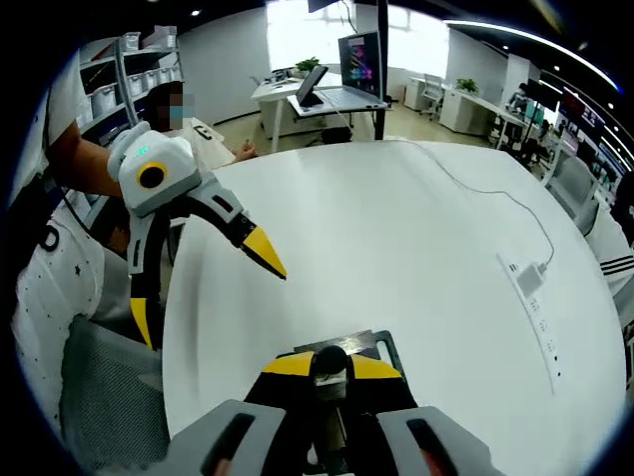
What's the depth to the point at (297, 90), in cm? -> Around 151.1 centimetres.
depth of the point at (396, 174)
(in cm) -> The depth is 44.2 centimetres.
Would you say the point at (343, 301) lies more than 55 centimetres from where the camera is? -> No.
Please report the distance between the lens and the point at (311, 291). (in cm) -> Close to 27.1 centimetres.
